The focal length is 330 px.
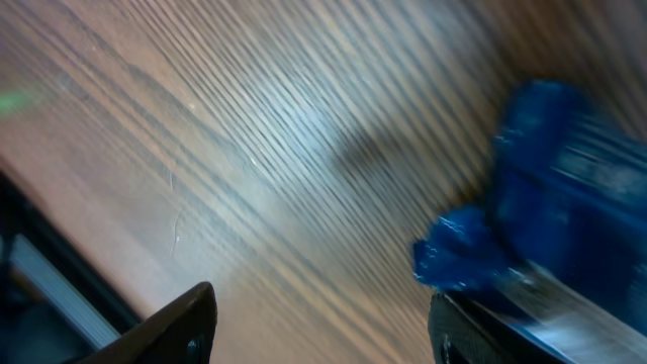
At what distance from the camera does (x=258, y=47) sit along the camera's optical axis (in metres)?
0.107

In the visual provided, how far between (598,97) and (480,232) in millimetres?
44

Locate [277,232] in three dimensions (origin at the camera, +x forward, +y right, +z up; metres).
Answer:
(0.145, -0.019, -0.023)

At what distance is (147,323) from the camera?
69mm

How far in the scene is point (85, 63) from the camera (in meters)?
0.149

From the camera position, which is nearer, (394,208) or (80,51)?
(394,208)

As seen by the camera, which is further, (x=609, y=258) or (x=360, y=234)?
(x=360, y=234)

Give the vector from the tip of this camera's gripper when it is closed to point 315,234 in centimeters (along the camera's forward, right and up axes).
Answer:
(4.0, -0.2, 1.3)

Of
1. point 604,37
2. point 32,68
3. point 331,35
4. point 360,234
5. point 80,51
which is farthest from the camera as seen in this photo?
point 32,68

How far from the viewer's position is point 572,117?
7.7 cm

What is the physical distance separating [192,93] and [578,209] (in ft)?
0.431

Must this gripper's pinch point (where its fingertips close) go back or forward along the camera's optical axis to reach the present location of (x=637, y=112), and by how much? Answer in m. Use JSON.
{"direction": "back", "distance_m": 0.022}

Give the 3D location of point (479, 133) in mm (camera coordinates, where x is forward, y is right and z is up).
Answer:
(90, 44, 13)

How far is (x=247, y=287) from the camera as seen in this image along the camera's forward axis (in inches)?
6.91

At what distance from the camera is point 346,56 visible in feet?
0.314

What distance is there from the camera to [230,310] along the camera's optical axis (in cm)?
19.5

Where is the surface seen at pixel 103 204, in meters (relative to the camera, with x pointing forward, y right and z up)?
(0.205, -0.137, -0.015)

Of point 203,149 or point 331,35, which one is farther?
point 203,149

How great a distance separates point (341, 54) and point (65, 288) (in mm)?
300

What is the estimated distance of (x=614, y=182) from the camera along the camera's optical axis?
0.254 feet

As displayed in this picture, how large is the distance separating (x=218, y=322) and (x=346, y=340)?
0.306 ft

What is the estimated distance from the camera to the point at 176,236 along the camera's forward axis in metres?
0.183

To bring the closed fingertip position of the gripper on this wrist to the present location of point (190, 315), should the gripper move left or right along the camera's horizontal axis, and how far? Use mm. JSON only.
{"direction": "left", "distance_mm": 31}

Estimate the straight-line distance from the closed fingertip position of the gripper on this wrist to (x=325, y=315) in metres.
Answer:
0.069

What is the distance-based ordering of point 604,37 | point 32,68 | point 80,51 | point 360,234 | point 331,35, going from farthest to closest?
1. point 32,68
2. point 80,51
3. point 360,234
4. point 331,35
5. point 604,37

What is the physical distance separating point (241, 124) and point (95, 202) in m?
0.145

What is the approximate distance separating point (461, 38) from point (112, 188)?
19.5cm
